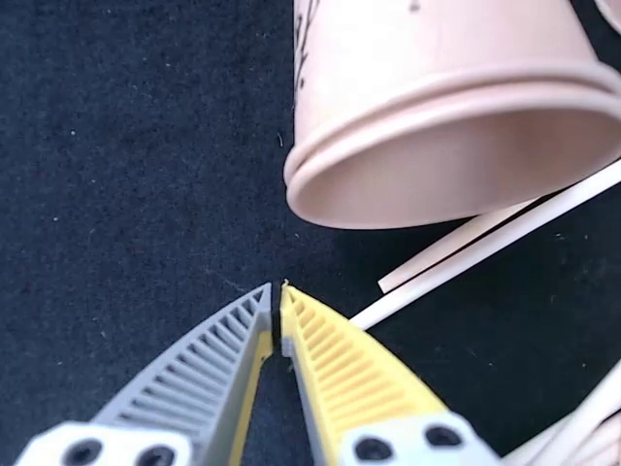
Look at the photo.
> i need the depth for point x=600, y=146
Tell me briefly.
Point x=600, y=146 appears at a camera distance of 10.1 cm.
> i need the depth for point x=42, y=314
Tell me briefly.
Point x=42, y=314 appears at a camera distance of 14.0 cm.
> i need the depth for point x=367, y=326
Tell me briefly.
Point x=367, y=326 appears at a camera distance of 13.9 cm.
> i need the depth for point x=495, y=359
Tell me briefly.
Point x=495, y=359 appears at a camera distance of 13.9 cm.
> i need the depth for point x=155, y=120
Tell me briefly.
Point x=155, y=120 appears at a camera distance of 14.6 cm.
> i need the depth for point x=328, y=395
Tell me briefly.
Point x=328, y=395 appears at a camera distance of 9.1 cm.
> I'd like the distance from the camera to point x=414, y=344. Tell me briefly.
In this image, the depth of point x=414, y=344 is roughly 13.9 cm.
